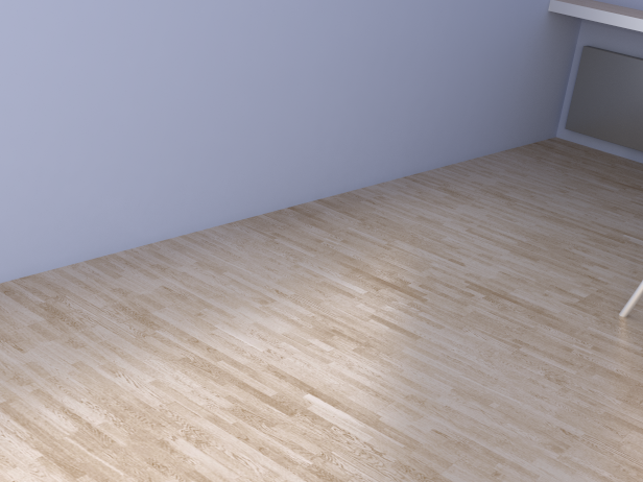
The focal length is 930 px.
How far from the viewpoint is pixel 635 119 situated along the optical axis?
524 centimetres

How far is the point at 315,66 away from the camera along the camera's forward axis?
12.2 feet

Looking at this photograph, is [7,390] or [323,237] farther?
[323,237]

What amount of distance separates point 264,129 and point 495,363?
4.48 ft

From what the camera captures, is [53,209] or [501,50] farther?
[501,50]

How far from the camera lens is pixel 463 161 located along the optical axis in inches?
193

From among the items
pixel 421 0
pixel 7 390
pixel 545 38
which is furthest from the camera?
pixel 545 38

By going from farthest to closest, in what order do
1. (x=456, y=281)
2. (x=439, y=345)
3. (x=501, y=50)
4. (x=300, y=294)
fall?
(x=501, y=50)
(x=456, y=281)
(x=300, y=294)
(x=439, y=345)

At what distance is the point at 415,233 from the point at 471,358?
104 centimetres

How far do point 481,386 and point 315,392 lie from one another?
1.64 feet

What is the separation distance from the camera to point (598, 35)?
5.36 meters

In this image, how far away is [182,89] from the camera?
323 centimetres

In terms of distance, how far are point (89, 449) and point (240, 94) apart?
165 centimetres

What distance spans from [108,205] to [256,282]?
555mm

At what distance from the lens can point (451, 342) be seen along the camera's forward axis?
9.52ft

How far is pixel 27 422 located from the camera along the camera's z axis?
7.41 ft

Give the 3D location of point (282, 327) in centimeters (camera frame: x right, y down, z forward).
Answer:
(-12, 27, 287)

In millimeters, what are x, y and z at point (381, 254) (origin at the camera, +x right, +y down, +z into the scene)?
(230, 50, 3527)

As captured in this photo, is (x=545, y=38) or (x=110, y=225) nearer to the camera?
(x=110, y=225)

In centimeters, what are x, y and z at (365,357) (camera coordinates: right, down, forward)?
(13, 35, 275)

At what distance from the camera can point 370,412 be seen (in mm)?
2466

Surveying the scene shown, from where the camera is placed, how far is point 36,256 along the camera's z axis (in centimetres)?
299

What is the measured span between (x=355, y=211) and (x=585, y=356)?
1.33 meters
